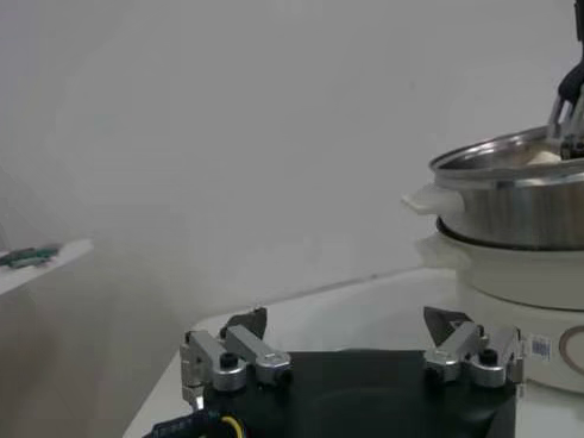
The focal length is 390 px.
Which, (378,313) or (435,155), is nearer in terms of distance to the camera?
(378,313)

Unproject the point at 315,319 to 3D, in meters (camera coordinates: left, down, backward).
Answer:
(-0.040, 0.163, -0.636)

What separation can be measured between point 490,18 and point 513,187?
1.509ft

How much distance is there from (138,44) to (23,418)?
807 millimetres

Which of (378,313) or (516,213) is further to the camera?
(378,313)

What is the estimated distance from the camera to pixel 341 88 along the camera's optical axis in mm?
675

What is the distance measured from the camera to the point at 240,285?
0.773 m

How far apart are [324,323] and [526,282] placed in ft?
1.121

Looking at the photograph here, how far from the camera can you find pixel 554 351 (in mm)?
325

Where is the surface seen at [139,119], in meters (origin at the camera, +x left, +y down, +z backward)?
(0.266, -0.174, -0.713)

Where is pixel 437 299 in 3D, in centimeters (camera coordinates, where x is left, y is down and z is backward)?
(-22.6, 12.5, -59.2)

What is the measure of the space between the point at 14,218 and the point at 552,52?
100.9cm

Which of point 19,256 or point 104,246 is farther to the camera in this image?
point 104,246

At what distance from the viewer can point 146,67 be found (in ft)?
2.270

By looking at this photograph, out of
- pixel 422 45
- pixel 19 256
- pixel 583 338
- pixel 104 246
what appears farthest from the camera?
pixel 104 246

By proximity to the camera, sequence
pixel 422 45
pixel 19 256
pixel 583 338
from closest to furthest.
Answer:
pixel 583 338 → pixel 19 256 → pixel 422 45

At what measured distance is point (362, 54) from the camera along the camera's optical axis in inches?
25.95

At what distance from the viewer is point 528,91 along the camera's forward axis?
2.124ft

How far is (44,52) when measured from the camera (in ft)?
2.292

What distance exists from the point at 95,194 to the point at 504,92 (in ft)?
2.478

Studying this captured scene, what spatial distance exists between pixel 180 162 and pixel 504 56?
593mm

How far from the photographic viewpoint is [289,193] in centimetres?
72.4

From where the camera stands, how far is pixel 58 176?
2.456ft
